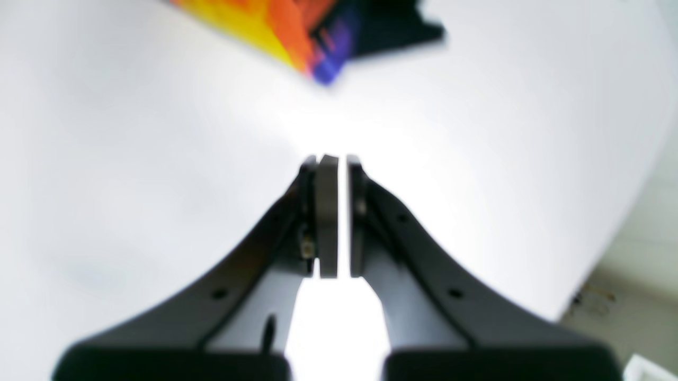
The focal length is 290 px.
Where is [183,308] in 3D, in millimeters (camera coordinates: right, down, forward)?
(-29, 22, 54)

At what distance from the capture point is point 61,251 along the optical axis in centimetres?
19.0

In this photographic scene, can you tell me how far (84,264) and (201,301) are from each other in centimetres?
20.5

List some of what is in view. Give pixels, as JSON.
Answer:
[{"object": "T-shirt", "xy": [296, 32]}]

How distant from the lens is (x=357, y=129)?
253 mm

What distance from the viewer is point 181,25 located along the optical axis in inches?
7.90

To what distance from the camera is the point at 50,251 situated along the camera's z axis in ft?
0.62

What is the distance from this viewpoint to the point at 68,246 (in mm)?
191

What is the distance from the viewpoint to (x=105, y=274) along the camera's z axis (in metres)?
0.20

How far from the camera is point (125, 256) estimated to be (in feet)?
0.67

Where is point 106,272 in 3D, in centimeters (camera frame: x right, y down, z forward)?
(-16.2, 5.7, 20.0)

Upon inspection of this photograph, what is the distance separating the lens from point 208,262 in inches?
8.69
